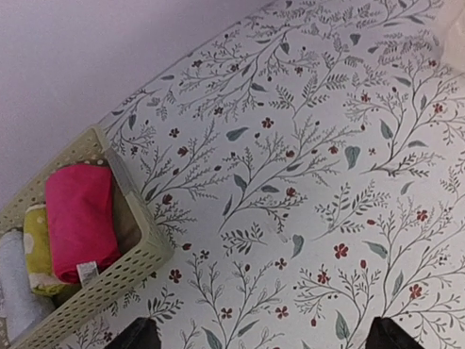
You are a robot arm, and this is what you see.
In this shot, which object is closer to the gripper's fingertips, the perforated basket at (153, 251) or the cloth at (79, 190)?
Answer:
The perforated basket.
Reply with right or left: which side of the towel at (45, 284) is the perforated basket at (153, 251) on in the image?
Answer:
Right.
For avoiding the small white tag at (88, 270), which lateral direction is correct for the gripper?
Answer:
Right.
